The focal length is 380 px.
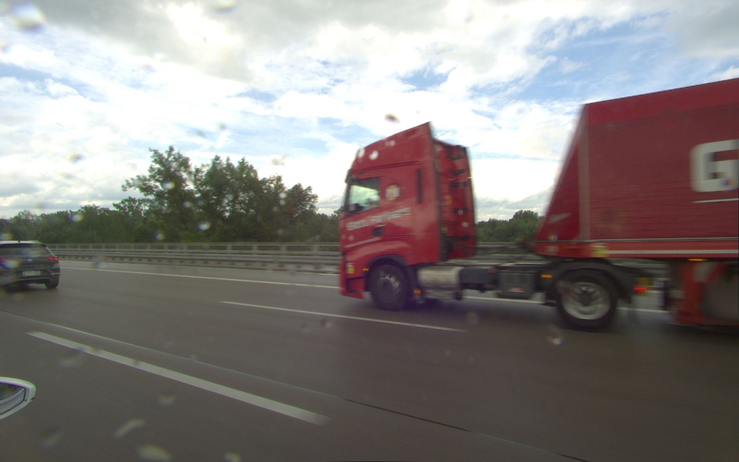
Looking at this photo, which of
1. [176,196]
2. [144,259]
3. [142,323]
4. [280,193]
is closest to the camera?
[142,323]

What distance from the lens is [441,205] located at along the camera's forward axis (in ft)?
25.0

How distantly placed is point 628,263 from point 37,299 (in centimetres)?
1329

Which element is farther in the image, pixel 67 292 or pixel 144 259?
pixel 144 259

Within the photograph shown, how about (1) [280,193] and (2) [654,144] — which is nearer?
(2) [654,144]

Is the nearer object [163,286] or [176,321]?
[176,321]

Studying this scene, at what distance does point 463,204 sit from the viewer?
733 cm

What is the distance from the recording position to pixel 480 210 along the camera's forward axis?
31.3ft

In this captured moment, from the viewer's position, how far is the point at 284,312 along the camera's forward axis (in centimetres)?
806

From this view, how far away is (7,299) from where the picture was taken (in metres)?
9.69

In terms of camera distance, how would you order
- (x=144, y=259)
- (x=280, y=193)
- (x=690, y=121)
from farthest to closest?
(x=280, y=193) > (x=144, y=259) > (x=690, y=121)

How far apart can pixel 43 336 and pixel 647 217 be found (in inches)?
379

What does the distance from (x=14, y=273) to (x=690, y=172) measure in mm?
15426

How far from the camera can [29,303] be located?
904 cm

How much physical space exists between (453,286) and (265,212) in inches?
1770

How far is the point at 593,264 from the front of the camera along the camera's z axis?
6816 mm

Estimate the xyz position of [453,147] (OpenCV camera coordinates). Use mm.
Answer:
(1664, -1726, 7521)

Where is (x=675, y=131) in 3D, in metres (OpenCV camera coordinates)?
(4.62, -1.55, 5.70)

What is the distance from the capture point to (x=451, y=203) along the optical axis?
7.50 metres

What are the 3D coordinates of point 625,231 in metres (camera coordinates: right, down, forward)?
(4.04, -0.10, 5.98)

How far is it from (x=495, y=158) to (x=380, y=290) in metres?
4.32

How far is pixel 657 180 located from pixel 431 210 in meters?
3.71

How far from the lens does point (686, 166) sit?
18.5ft
